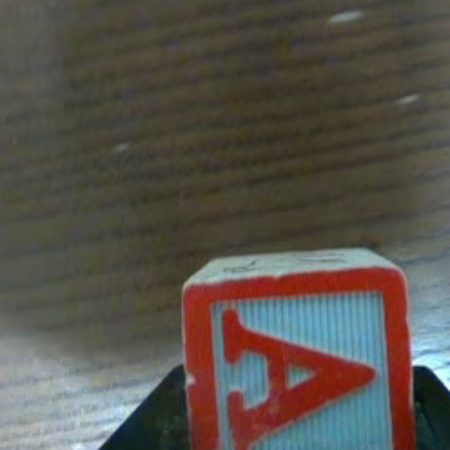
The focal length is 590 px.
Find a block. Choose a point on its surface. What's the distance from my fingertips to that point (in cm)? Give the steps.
Where the fingertips would meet: at (294, 399), depth ≈ 9.5 cm
Block: at (298, 363), depth ≈ 7.7 cm
Ahead = object depth - fingertip depth = 7.7 - 9.5 = -1.8 cm
Right of the fingertips ≈ 0.1 cm
Down from the fingertips ≈ -1.1 cm
Straight-line distance = sqrt(ahead^2 + right^2 + down^2) = sqrt((-1.8)^2 + 0.1^2 + (-1.1)^2) = 2.1 cm
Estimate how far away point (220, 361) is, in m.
0.076
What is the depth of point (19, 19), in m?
0.098
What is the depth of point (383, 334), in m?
0.079
